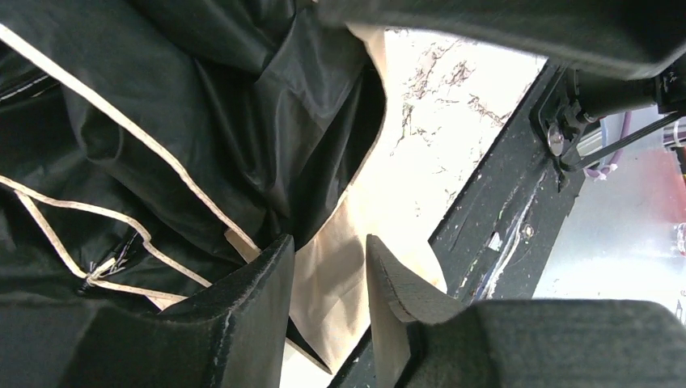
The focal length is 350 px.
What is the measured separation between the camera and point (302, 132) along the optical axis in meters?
0.13

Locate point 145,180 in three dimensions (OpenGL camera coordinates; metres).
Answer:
(-0.069, 0.006, -0.119)

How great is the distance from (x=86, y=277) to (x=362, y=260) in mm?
115

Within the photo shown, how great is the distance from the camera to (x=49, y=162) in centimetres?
11.7

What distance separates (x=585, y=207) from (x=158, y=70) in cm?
41.9

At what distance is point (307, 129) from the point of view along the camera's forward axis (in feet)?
0.41

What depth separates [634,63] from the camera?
0.08 metres

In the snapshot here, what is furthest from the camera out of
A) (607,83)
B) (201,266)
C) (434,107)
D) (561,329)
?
(607,83)

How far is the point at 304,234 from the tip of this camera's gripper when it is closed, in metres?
0.01

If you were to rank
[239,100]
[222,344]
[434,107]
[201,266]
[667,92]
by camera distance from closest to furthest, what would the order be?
[222,344] → [239,100] → [201,266] → [434,107] → [667,92]

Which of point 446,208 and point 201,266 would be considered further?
point 446,208

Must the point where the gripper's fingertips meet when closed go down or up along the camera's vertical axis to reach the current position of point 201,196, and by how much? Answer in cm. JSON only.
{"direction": "up", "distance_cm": 1.9}

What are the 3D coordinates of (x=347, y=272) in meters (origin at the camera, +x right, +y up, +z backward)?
(0.000, -0.037, -0.173)

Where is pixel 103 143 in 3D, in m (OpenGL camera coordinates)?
(-0.077, 0.017, -0.110)

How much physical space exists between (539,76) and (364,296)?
286 mm

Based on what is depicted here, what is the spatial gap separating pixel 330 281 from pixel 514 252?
188 millimetres

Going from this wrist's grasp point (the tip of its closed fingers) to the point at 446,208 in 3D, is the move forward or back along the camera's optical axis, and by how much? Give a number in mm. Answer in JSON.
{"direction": "forward", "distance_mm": 91}

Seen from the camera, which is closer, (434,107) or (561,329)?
(561,329)

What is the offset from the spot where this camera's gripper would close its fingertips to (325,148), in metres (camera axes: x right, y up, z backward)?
(-0.001, 0.038, 0.014)

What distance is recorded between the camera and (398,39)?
0.22 metres

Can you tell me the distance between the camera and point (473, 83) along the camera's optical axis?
0.878 ft

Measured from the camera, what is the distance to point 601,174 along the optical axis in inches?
15.54

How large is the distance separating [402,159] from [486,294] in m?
0.13

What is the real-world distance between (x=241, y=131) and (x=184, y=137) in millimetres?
19

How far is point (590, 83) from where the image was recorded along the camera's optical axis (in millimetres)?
339

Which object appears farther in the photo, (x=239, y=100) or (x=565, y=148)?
(x=565, y=148)

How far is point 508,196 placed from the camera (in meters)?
0.29
